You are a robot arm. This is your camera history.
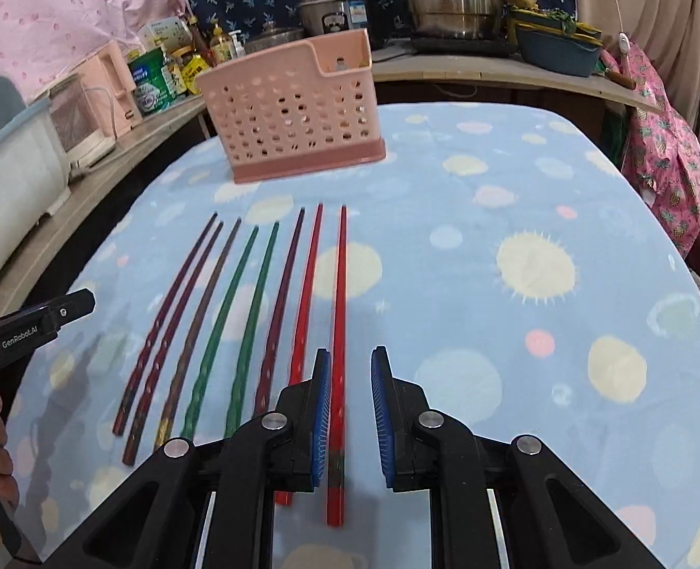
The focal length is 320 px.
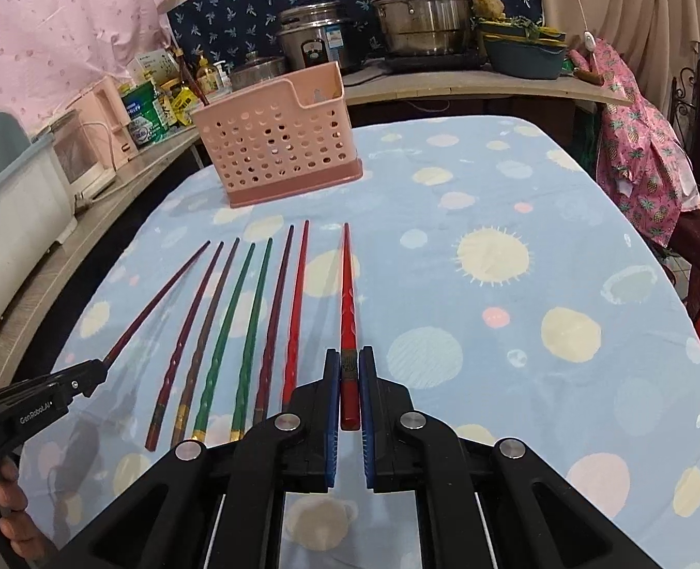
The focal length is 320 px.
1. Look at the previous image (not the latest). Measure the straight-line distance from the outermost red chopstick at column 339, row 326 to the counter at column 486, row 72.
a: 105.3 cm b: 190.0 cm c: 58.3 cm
c: 58.3 cm
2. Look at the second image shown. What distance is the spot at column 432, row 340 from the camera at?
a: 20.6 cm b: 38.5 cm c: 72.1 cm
a: 20.6 cm
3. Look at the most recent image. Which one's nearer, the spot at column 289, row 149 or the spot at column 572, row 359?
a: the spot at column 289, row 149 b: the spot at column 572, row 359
b: the spot at column 572, row 359
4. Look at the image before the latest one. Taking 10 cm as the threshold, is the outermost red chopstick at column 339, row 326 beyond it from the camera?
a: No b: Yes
b: Yes
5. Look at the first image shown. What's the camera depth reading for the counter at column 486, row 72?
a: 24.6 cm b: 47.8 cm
b: 47.8 cm
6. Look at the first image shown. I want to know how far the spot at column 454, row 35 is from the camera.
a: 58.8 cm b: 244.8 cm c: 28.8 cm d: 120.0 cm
a: 58.8 cm
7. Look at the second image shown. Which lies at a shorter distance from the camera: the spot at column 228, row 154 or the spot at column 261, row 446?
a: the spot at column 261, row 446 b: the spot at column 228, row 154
a: the spot at column 261, row 446
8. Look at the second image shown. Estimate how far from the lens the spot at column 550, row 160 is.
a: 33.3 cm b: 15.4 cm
a: 33.3 cm
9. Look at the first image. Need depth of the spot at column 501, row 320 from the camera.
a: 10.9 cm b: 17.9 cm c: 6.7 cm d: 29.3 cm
b: 17.9 cm
